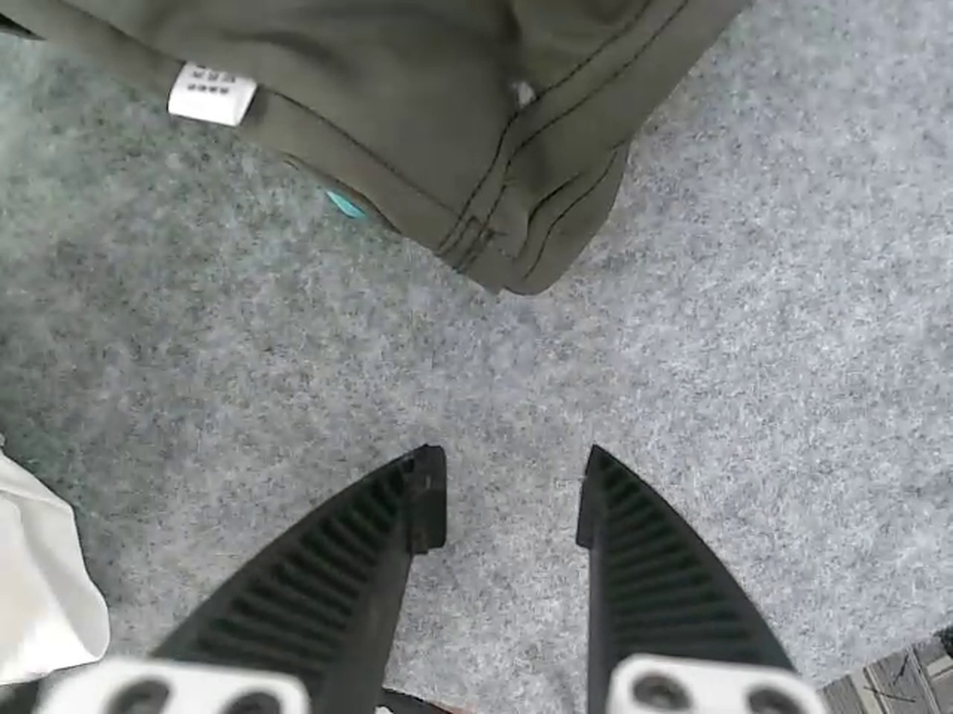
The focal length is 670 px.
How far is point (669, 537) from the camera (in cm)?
10.4
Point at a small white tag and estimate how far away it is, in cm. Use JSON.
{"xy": [212, 92], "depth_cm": 13.8}
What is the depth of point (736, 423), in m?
0.216
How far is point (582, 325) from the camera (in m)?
0.206
